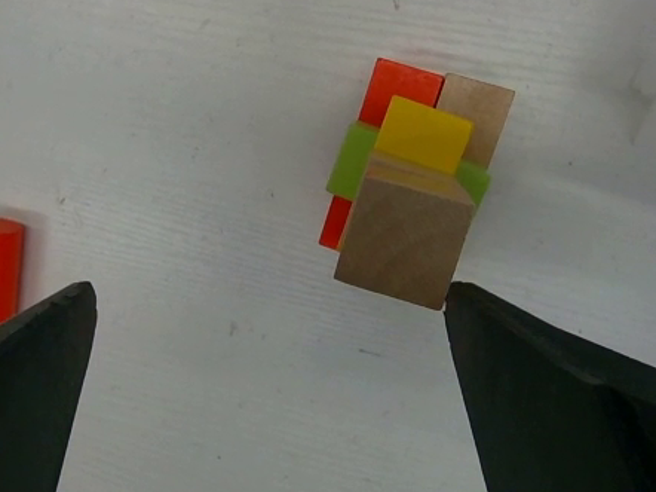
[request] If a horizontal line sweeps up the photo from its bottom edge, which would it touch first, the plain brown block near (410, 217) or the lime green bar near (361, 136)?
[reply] the plain brown block
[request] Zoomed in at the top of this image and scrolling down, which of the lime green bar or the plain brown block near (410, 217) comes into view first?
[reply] the lime green bar
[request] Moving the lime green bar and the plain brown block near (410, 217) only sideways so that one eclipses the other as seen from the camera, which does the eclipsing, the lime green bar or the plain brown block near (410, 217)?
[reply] the plain brown block
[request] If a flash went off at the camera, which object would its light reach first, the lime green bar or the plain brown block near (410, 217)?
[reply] the plain brown block
